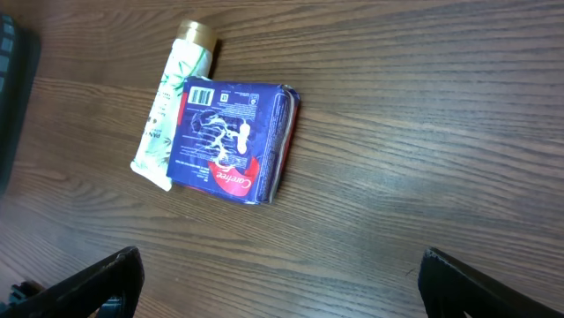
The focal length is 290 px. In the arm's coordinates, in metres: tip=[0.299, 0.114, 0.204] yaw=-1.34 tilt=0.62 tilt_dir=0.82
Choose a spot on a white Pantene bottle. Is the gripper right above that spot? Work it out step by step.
White Pantene bottle: pixel (189, 62)
Where the gripper would land: (358, 207)
Gap right in the picture ≈ -0.188 m
Gap up in the picture ≈ 0.165 m
Picture right, in the arm's axes = (cos(yaw), sin(yaw)) = (cos(-1.34), sin(-1.34)) = (0.229, -0.973)
Picture up, in the arm's axes = (-sin(yaw), cos(yaw)) = (0.973, 0.229)
Move = gap right × picture right + gap up × picture up = -0.188 × (0.229, -0.973) + 0.165 × (0.973, 0.229) = (0.117, 0.221) m
Goal = tip + move = (0.299, 0.114) + (0.117, 0.221) = (0.416, 0.335) m
Distance to move = √(0.117² + 0.221²) = 0.250 m
Lined up (within 0.02 m)? 0.250 ≥ 0.02, so no
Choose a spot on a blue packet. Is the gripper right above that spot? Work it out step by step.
Blue packet: pixel (235, 115)
Where the gripper would land: (358, 207)
Gap right in the picture ≈ -0.112 m
Gap up in the picture ≈ 0.092 m
Picture right, in the arm's axes = (cos(yaw), sin(yaw)) = (cos(-1.34), sin(-1.34)) = (0.229, -0.973)
Picture up, in the arm's axes = (-sin(yaw), cos(yaw)) = (0.973, 0.229)
Move = gap right × picture right + gap up × picture up = -0.112 × (0.229, -0.973) + 0.092 × (0.973, 0.229) = (0.064, 0.130) m
Goal = tip + move = (0.299, 0.114) + (0.064, 0.130) = (0.363, 0.244) m
Distance to move = √(0.064² + 0.130²) = 0.145 m
Lined up (within 0.02 m)? 0.145 ≥ 0.02, so no
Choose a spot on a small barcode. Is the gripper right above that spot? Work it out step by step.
Small barcode: pixel (200, 96)
Where the gripper would land: (358, 207)
Gap right in the picture ≈ -0.157 m
Gap up in the picture ≈ 0.116 m
Picture right, in the arm's axes = (cos(yaw), sin(yaw)) = (cos(-1.34), sin(-1.34)) = (0.229, -0.973)
Picture up, in the arm's axes = (-sin(yaw), cos(yaw)) = (0.973, 0.229)
Move = gap right × picture right + gap up × picture up = -0.157 × (0.229, -0.973) + 0.116 × (0.973, 0.229) = (0.077, 0.179) m
Goal = tip + move = (0.299, 0.114) + (0.077, 0.179) = (0.376, 0.293) m
Distance to move = √(0.077² + 0.179²) = 0.195 m
Lined up (within 0.02 m)? 0.195 ≥ 0.02, so no
